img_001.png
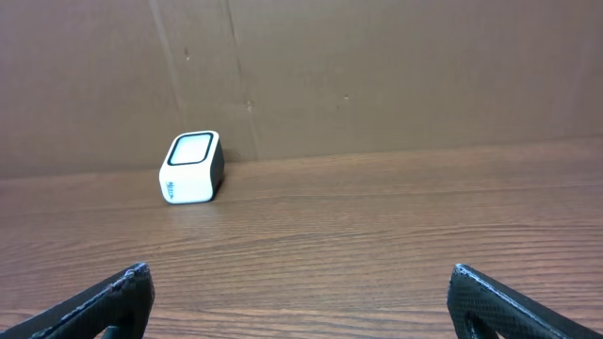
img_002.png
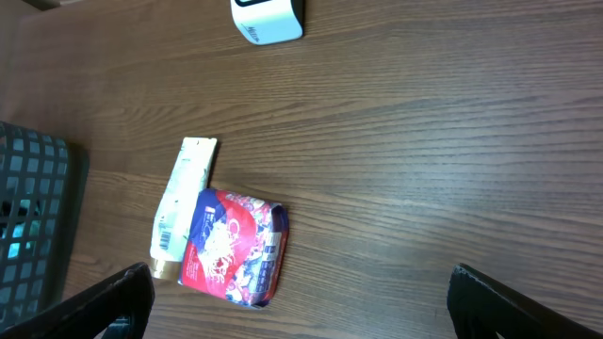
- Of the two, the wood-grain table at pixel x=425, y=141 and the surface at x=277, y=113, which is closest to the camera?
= wood-grain table at pixel x=425, y=141
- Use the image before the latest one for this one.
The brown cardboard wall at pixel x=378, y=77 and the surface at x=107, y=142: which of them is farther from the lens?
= surface at x=107, y=142
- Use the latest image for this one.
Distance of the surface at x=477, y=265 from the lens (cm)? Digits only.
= 31.5
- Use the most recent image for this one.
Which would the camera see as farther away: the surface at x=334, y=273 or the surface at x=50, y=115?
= surface at x=50, y=115
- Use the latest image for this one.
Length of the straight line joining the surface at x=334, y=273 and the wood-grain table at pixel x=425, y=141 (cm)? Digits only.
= 19.2
